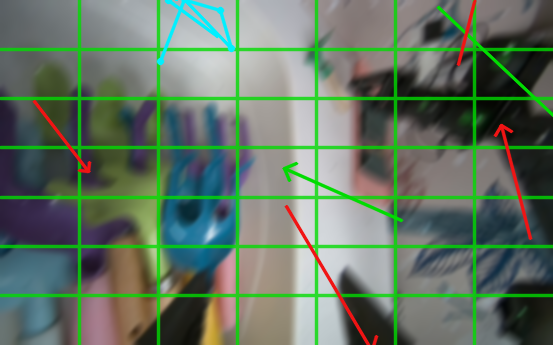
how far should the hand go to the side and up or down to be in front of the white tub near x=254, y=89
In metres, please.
left by 0.022 and up by 0.063
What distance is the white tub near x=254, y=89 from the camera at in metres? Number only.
0.221
